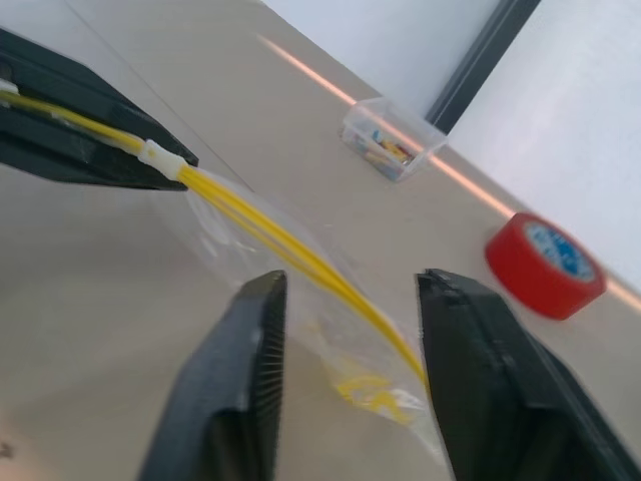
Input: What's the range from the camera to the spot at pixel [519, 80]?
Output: The camera is 74.6 cm from the spot at pixel [519, 80].
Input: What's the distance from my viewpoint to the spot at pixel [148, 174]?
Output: Somewhere near 13.2 cm.
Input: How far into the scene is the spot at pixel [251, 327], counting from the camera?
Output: Approximately 6.7 cm.
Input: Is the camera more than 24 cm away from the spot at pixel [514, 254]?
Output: yes
